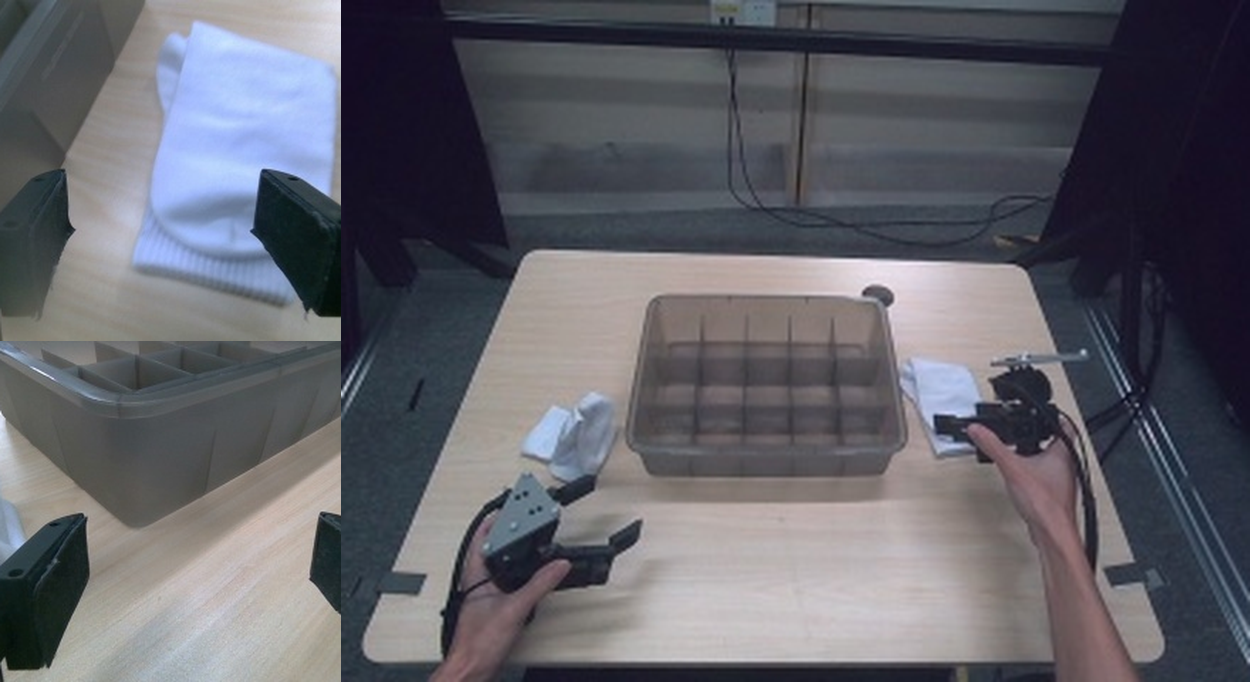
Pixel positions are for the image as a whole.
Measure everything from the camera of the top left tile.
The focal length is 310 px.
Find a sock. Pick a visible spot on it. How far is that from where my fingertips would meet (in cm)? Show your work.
Where the fingertips would meet: at (159, 188), depth ≈ 11.2 cm
Sock: at (241, 143), depth ≈ 15.6 cm
Forward = object depth − fingertip depth = 15.6 − 11.2 = 4.4 cm
Right of the fingertips ≈ 4.4 cm
Down from the fingertips ≈ -2.0 cm
Straight-line distance = √(forward² + right² + down²) = √(4.4² + 4.4² + (-2.0)²) = 6.5 cm
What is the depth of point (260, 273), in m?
0.13
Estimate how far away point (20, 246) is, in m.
0.07
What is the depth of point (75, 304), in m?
0.15
